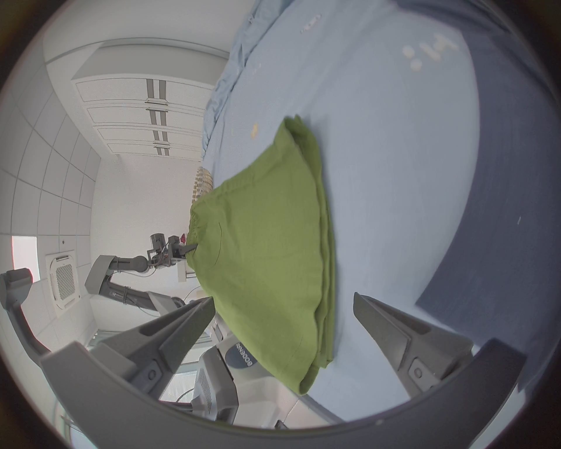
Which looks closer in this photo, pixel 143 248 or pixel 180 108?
pixel 180 108

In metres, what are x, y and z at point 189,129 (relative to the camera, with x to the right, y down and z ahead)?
(-1.099, -1.157, 1.477)

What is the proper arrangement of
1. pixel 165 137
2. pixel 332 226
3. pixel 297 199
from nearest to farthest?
1. pixel 332 226
2. pixel 297 199
3. pixel 165 137

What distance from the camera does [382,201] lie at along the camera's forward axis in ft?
0.30

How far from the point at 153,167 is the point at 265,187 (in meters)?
3.27

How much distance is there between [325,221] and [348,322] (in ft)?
0.29

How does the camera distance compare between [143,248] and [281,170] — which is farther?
[143,248]

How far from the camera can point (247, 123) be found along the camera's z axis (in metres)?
0.32

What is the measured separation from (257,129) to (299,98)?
4.95 inches

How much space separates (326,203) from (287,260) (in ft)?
0.23

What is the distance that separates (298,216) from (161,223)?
3600 mm

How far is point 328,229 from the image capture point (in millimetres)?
131

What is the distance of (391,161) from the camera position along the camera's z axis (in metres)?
0.09

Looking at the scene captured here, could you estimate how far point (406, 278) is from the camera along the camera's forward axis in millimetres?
76

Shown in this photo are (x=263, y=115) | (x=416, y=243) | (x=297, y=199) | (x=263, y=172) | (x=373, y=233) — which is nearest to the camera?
(x=416, y=243)

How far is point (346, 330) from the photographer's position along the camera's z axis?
0.11 metres

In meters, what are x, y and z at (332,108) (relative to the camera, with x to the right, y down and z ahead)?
(0.052, -0.117, 0.123)

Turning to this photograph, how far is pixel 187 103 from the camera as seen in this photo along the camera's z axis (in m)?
1.07

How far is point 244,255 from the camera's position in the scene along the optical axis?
24.7 centimetres

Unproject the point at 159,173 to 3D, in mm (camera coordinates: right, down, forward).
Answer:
(-2310, -1000, 2350)

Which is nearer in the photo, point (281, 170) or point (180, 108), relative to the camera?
point (281, 170)

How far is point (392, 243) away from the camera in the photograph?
86 millimetres

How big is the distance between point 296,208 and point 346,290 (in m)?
0.09
